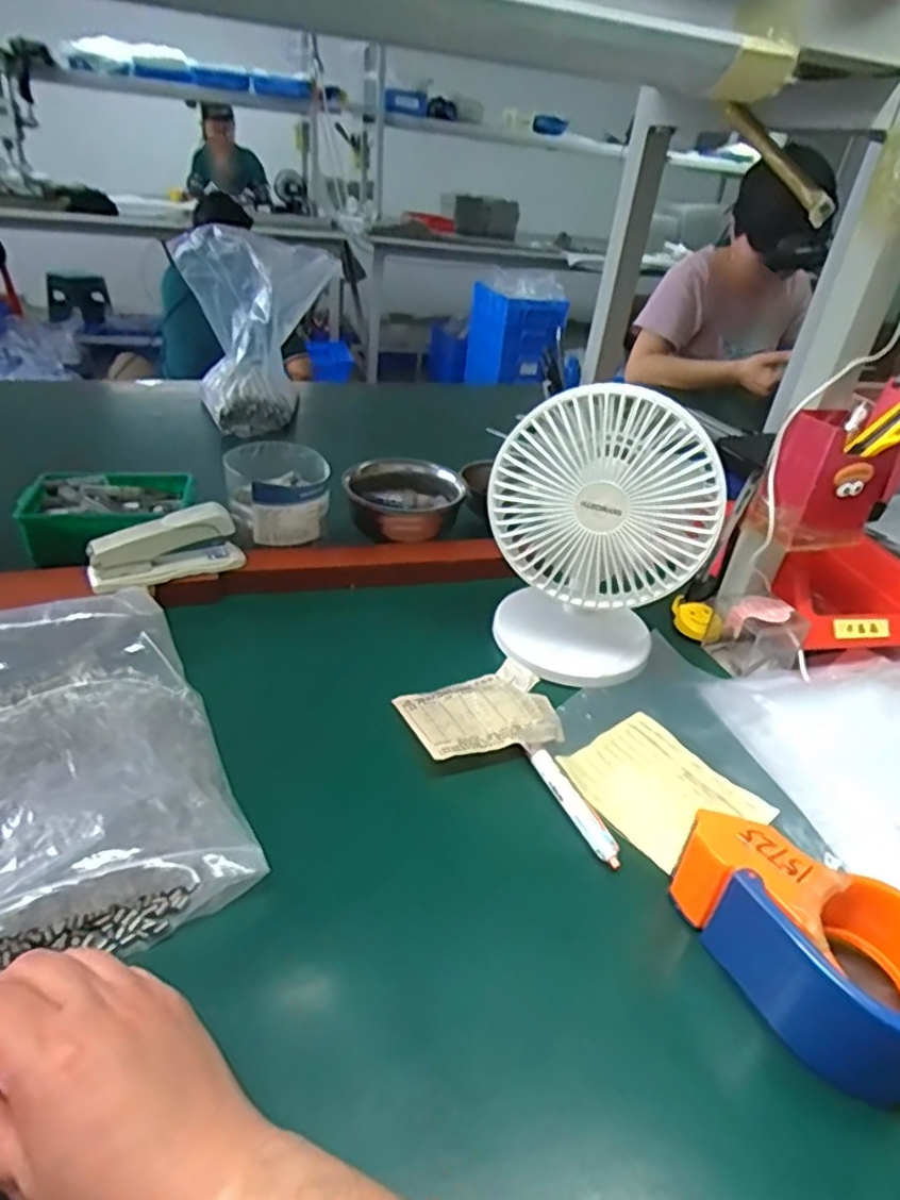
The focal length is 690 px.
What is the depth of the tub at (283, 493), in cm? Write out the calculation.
Edges: (225, 491), (330, 491)
Actual size ≈ 10.6 cm
Size in the image = 330 − 225 = 105 px
Distance = focal length × actual size / size in the image = 690 × 10.6 / 105 = 69.7 cm
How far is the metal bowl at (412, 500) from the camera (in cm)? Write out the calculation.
Edges: (344, 492), (466, 492)
Actual size ≈ 13.0 cm
Size in the image = 466 − 344 = 122 px
Distance = focal length × actual size / size in the image = 690 × 13.0 / 122 = 73.5 cm
